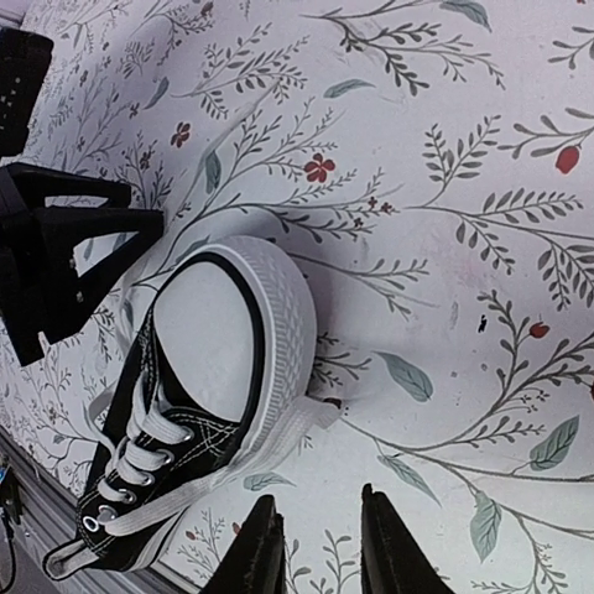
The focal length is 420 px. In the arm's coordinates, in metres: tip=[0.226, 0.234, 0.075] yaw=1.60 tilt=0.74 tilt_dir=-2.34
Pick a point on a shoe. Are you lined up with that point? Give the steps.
Shoe: at (210, 408)
Going straight down, the gripper lands at: (417, 440)
Error right in the image: about -0.063 m
Error up in the image: about 0.015 m
Image right, in the arm's axes = (cos(yaw), sin(yaw)) = (cos(1.60), sin(1.60)) = (-0.029, 1.000)
Image up, in the arm's axes = (-sin(yaw), cos(yaw)) = (-1.000, -0.029)
Move = error right * image right + error up * image up = -0.063 * (-0.029, 1.000) + 0.015 * (-1.000, -0.029) = (-0.013, -0.063) m
Target = tip + move = (0.226, 0.234) + (-0.013, -0.063) = (0.213, 0.171) m
Length of the move = sqrt((-0.013)^2 + (-0.063)^2) = 0.064 m
Lined up (within 0.02 m)? 0.064 >= 0.02, so no
